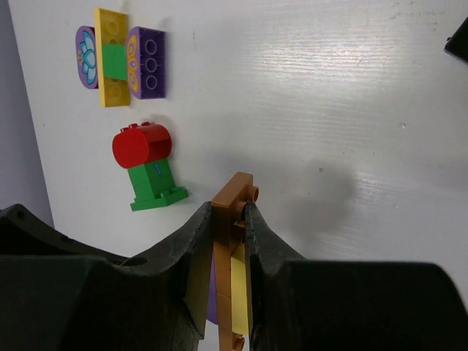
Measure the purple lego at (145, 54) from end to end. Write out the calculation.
Physical size ≈ 6.2 cm
Opposite edges: (145, 28), (146, 98)
Apparent size = √((146 − 145)² + (98 − 28)²) = 70 px
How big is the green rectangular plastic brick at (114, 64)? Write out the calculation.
Physical size ≈ 3.2 cm
Opposite edges: (113, 44), (115, 78)
Apparent size = √((115 − 113)² + (78 − 44)²) = 34 px
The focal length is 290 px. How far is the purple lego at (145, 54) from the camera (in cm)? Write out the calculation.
Depth = focal length × physical size ÷ apparent size = 290 × 6.2 ÷ 70 = 25.7 cm
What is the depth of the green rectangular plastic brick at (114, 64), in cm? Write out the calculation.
Depth = focal length × physical size ÷ apparent size = 290 × 3.2 ÷ 34 = 27.3 cm
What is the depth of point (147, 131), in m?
0.29
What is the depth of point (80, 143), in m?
0.41
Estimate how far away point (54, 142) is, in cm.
45.9
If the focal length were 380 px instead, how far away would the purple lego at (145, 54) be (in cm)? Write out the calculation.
Depth = focal length × physical size ÷ apparent size = 380 × 6.2 ÷ 70 = 33.7 cm
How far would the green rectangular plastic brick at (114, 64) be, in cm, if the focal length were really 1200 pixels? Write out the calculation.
Depth = focal length × physical size ÷ apparent size = 1200 × 3.2 ÷ 34 = 112.9 cm
